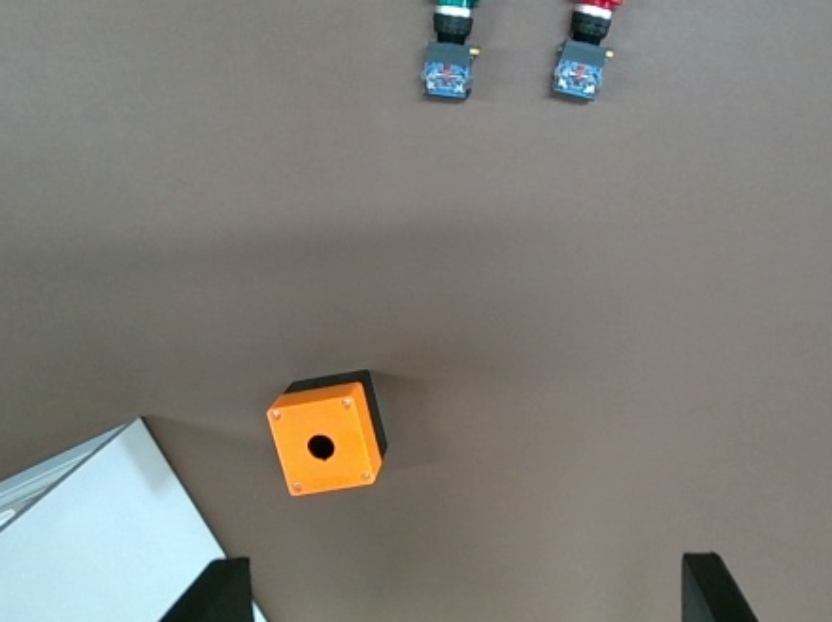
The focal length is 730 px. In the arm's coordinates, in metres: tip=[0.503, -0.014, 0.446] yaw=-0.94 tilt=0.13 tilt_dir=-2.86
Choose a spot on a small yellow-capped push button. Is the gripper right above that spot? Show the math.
Small yellow-capped push button: pixel (329, 436)
Spot straight below the gripper: (521, 245)
Gap right in the picture ≈ -0.154 m
Gap up in the picture ≈ -0.143 m
Picture right, in the arm's axes = (cos(yaw), sin(yaw)) = (cos(-0.94), sin(-0.94)) = (0.590, -0.808)
Picture up, in the arm's axes = (-sin(yaw), cos(yaw)) = (0.808, 0.590)
Move = gap right · picture right + gap up · picture up = -0.154 · (0.590, -0.808) + (-0.143) · (0.808, 0.590) = (-0.206, 0.040) m
New position = tip + move = (0.503, -0.014) + (-0.206, 0.040) = (0.297, 0.026) m
Distance to move = √((-0.206)² + 0.040²) = 0.210 m
Lined up (within 0.02 m)? 0.210 ≥ 0.02, so no
